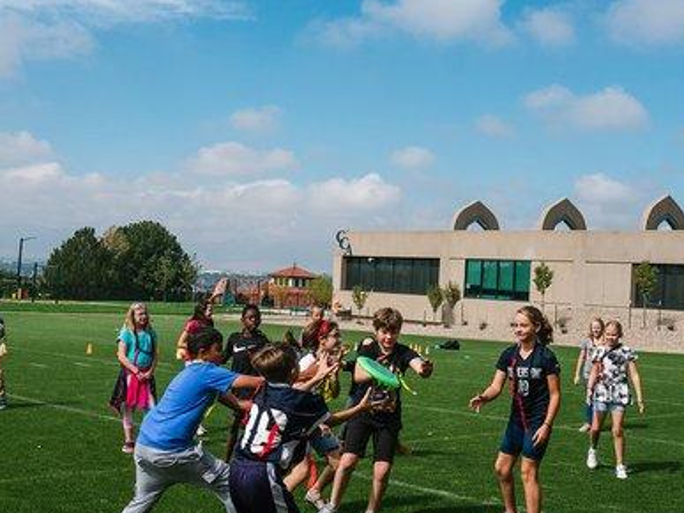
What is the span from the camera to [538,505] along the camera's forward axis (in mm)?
7915

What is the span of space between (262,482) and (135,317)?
21.4 feet

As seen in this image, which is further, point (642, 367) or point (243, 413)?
point (642, 367)

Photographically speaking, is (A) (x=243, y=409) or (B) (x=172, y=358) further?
(B) (x=172, y=358)

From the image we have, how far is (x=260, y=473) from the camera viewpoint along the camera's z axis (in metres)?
5.81

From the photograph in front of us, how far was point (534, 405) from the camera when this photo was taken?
26.2 ft

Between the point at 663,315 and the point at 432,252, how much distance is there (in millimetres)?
18879

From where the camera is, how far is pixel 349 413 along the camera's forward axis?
716 cm

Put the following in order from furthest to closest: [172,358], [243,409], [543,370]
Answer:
1. [172,358]
2. [543,370]
3. [243,409]

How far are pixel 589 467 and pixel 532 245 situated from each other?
51304 millimetres

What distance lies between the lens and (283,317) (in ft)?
239

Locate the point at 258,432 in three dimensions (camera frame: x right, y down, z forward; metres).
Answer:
(-0.49, 1.05, 5.86)

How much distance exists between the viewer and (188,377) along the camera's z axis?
6.66 metres

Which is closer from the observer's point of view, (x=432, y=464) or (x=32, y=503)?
(x=32, y=503)

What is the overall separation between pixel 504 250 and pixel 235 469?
194 feet

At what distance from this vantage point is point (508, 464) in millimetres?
8089

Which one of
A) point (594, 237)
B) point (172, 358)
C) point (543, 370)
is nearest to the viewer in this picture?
point (543, 370)

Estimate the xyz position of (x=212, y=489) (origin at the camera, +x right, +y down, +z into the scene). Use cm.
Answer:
(-91, 165, 701)

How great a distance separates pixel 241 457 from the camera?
19.4 feet

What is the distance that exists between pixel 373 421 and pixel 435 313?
58785 millimetres

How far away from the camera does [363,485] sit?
10354 mm

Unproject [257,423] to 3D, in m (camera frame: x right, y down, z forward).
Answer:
(-0.51, 1.00, 5.88)

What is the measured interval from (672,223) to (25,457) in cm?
5653
